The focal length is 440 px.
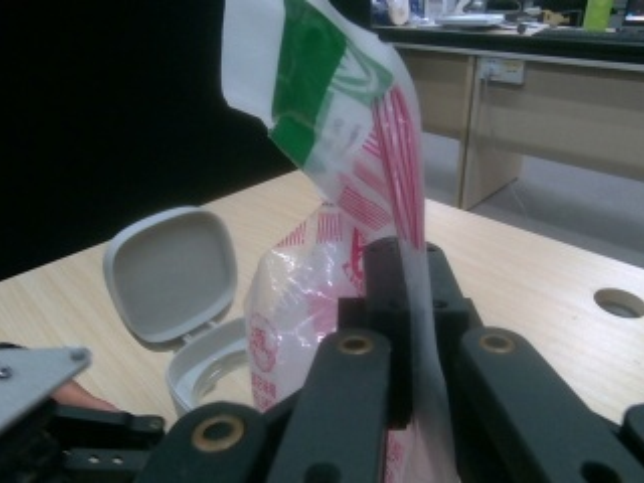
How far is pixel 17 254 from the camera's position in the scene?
2.230 feet

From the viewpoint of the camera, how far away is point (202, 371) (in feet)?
0.886

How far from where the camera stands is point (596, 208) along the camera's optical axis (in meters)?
2.015

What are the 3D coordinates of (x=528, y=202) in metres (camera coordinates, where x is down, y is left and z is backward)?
(-0.196, -1.030, -2.100)

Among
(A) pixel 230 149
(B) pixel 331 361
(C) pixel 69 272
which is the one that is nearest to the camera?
(B) pixel 331 361

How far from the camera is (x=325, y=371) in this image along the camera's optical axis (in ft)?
0.216

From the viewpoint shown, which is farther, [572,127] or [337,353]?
[572,127]

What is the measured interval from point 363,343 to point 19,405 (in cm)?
15.5

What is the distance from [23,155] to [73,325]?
33.1cm

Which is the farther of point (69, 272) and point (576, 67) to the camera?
point (576, 67)

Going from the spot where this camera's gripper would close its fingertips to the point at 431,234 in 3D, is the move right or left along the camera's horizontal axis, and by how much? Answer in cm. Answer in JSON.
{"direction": "right", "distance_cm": 12.8}

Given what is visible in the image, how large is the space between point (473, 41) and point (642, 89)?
60.0cm

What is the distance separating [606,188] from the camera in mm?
2195

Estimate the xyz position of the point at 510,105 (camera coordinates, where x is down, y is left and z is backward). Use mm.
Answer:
(-541, -751, -1683)

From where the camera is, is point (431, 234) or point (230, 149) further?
point (230, 149)

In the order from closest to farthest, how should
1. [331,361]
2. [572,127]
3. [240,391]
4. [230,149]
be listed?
[331,361] → [240,391] → [230,149] → [572,127]

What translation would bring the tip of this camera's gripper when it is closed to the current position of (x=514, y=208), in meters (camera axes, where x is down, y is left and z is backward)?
(-0.170, -0.919, -1.945)

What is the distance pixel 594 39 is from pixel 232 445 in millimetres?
1735

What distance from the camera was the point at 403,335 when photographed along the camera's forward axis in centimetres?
8.1

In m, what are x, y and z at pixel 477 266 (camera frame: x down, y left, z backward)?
(0.030, -0.184, -0.500)

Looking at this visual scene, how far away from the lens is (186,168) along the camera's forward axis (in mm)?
807

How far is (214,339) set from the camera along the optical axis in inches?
10.90

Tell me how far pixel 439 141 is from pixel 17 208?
197.7 cm

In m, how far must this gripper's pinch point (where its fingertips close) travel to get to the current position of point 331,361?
0.047

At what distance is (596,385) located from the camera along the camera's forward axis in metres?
0.345

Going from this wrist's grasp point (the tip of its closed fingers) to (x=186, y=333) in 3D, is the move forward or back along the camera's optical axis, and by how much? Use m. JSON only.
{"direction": "forward", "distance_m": 0.161}

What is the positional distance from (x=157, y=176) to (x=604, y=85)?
148.9cm
